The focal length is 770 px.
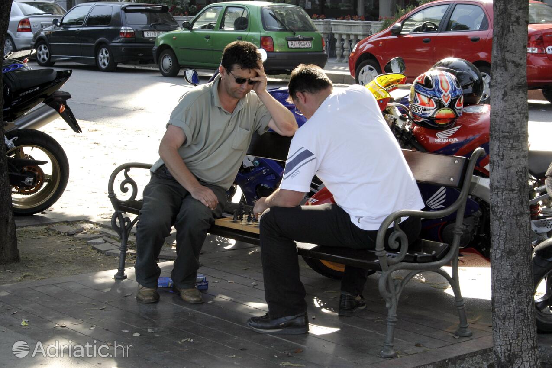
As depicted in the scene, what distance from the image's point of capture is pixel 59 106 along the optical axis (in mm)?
6781

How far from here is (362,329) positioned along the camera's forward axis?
13.4 feet

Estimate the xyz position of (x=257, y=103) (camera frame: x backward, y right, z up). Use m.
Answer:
(-4.90, -0.12, 0.51)

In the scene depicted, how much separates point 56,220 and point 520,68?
4480mm

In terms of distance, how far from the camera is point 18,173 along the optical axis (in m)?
6.38

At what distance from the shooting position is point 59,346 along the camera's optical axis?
379 cm

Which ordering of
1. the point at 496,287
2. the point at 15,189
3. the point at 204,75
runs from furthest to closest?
the point at 204,75, the point at 15,189, the point at 496,287

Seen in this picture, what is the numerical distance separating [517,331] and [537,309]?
2.92 feet

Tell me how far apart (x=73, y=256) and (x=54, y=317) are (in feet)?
4.73

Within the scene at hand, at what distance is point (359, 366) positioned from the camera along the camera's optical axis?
3570 mm

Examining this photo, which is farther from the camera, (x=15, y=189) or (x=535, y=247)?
(x=15, y=189)

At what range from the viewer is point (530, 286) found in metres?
3.37

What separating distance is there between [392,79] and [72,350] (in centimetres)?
264

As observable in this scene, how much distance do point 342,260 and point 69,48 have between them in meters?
17.7

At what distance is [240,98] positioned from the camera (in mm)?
4730

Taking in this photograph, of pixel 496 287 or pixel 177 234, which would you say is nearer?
pixel 496 287

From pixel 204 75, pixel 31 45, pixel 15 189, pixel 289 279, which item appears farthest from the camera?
pixel 31 45

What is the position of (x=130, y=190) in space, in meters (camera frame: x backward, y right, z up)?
(-7.79, -1.47, -0.07)

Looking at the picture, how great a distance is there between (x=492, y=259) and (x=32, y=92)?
4457 millimetres

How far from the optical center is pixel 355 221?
3906 mm

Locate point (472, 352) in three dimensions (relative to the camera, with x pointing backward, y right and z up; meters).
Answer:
(-3.74, 0.95, -0.82)

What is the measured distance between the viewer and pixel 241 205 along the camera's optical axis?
5.13 meters

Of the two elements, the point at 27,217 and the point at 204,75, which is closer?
the point at 27,217
